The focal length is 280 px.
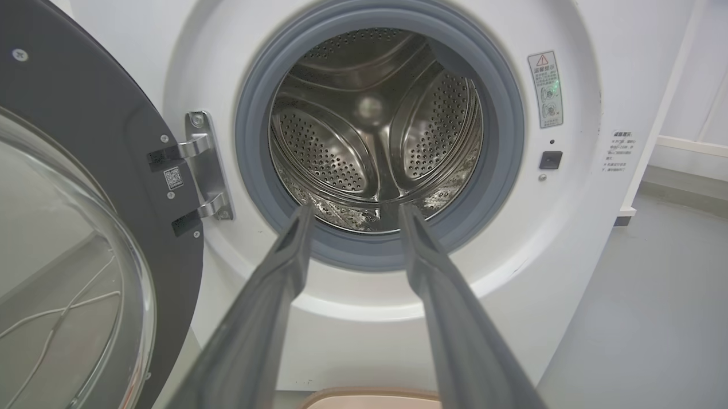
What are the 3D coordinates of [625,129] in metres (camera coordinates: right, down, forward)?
(0.286, -0.082, 0.296)

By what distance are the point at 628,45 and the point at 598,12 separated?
0.159 feet

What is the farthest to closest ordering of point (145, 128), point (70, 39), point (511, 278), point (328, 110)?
point (328, 110)
point (511, 278)
point (145, 128)
point (70, 39)

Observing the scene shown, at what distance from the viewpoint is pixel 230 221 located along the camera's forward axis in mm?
383

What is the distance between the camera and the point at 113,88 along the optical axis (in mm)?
222

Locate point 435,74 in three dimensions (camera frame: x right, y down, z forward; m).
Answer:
(0.168, -0.307, 0.656)

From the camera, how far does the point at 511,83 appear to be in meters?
0.29

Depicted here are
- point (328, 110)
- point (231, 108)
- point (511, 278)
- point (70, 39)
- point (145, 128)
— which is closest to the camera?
point (70, 39)

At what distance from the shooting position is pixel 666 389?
1.722 ft

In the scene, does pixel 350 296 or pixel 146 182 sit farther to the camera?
pixel 350 296

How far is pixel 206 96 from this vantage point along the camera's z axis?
30.7 centimetres

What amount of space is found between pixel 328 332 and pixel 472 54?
43.4 cm

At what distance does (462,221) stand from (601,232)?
0.586 ft

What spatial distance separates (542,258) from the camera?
378 mm

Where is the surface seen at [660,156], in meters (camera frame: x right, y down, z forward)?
(1.481, -0.241, 1.338)

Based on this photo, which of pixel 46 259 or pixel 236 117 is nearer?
pixel 46 259

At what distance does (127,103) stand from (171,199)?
9.8 centimetres

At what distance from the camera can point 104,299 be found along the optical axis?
0.24 metres

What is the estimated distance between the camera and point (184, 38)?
0.27 m

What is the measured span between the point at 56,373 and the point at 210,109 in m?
0.28

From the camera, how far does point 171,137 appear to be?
0.28 m

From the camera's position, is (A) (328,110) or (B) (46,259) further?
(A) (328,110)

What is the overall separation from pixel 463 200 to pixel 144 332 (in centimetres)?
38.0
